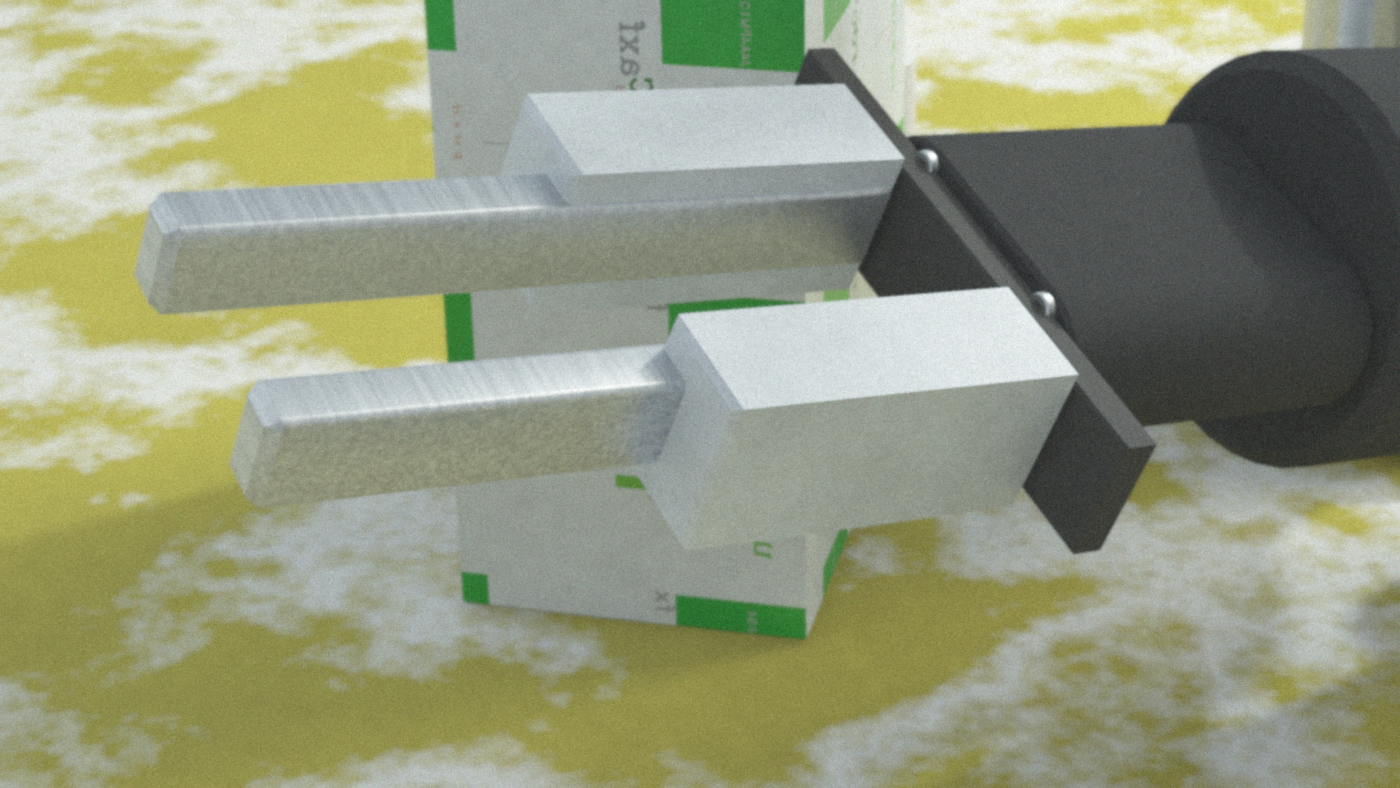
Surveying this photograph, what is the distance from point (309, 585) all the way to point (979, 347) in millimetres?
195

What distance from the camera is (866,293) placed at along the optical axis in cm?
53.7

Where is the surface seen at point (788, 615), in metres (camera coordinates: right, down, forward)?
(0.016, 0.041, 0.504)

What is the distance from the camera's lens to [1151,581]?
0.524 meters

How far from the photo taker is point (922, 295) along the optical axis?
1.255ft

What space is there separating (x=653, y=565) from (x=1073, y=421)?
141mm

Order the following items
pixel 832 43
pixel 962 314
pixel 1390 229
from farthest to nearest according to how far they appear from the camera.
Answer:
1. pixel 832 43
2. pixel 1390 229
3. pixel 962 314

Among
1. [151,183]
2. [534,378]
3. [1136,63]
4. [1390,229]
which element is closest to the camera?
[534,378]

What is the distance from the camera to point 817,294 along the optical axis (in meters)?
0.486

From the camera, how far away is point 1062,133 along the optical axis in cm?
43.1

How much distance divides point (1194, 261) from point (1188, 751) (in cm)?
10.1

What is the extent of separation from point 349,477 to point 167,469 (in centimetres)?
24.4

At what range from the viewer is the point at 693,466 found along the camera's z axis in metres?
0.360

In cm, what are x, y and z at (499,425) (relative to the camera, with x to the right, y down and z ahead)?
(-2.6, 0.4, 34.7)

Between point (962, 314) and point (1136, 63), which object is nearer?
point (962, 314)

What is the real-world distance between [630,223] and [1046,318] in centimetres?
6.1

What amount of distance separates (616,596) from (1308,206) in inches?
6.04

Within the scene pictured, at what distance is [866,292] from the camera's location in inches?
21.14

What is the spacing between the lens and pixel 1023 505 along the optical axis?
1.815 feet

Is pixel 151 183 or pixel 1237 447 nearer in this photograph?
pixel 1237 447

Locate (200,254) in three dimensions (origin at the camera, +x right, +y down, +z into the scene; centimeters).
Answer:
(-6.5, -1.8, 35.6)

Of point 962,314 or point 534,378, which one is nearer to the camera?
point 534,378

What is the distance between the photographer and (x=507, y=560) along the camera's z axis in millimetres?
514
